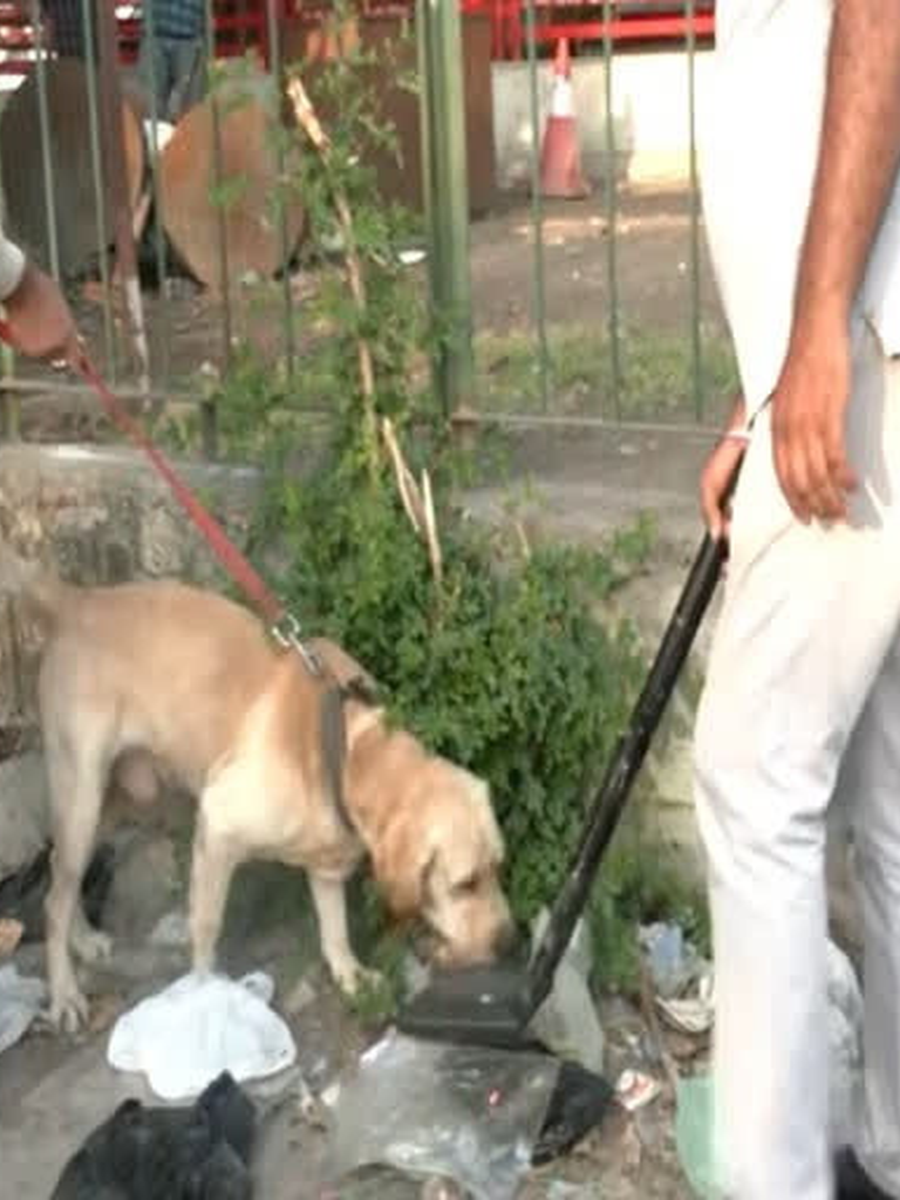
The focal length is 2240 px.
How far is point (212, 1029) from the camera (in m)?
4.078
